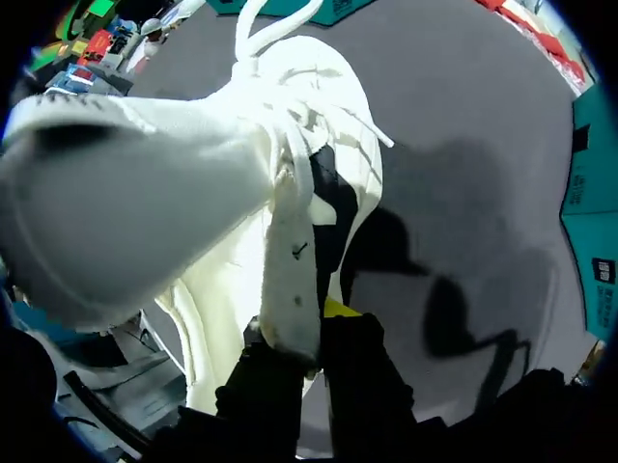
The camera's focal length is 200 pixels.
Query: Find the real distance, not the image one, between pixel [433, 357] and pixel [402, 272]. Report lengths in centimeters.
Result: About 11.2 cm.
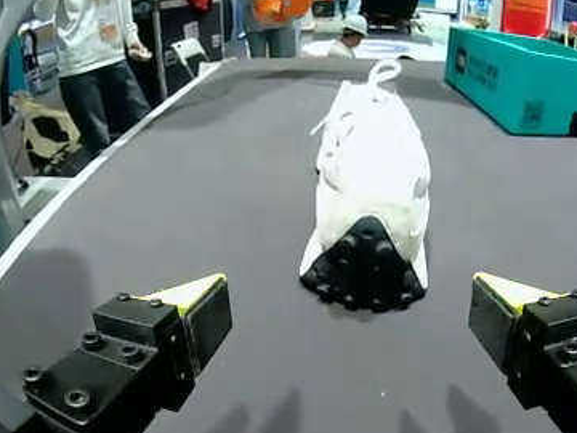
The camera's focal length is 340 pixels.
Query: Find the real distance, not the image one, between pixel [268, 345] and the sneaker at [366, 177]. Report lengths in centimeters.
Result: About 12.2 cm.
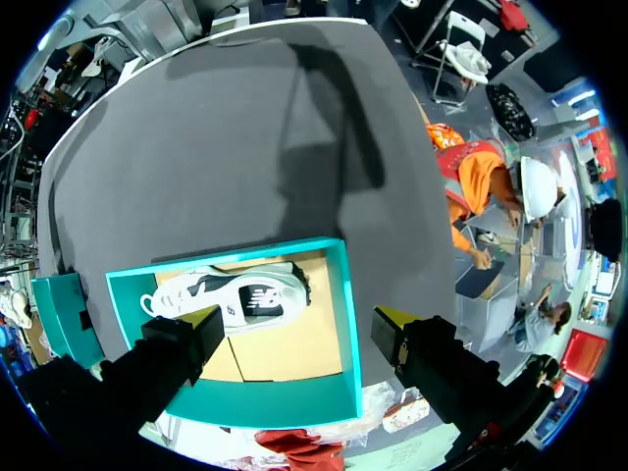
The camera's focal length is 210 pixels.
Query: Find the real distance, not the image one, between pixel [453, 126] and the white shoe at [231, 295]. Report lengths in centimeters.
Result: About 185.5 cm.
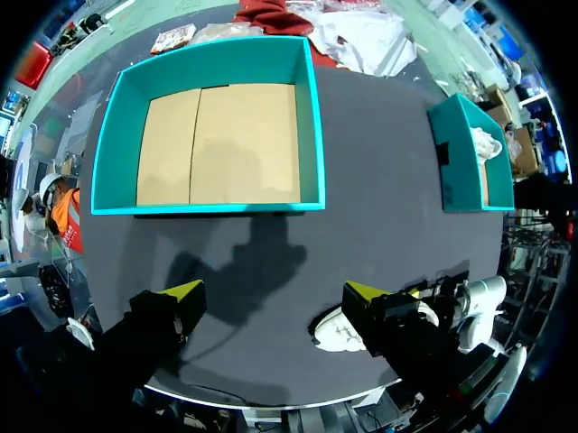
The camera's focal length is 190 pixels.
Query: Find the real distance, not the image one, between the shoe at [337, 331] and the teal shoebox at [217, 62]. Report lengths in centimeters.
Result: About 56.8 cm.
